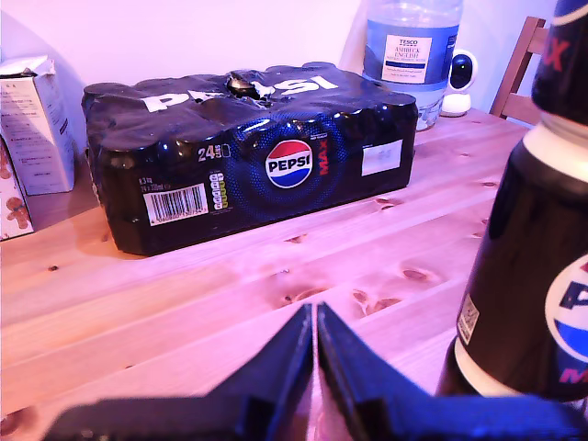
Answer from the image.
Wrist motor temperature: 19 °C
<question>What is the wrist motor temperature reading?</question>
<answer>19 °C</answer>
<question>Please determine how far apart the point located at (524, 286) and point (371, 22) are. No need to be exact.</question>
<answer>646 mm</answer>
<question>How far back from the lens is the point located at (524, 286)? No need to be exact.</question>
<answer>159 mm</answer>
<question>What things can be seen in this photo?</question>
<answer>Pepsi multipack, dark cans, water bottle, boxes, white device, chair</answer>
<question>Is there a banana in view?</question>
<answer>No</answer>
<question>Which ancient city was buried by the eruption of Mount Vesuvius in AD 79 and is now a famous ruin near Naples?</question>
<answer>The city was Pompeii.</answer>
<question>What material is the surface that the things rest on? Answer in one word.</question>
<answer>Wood</answer>
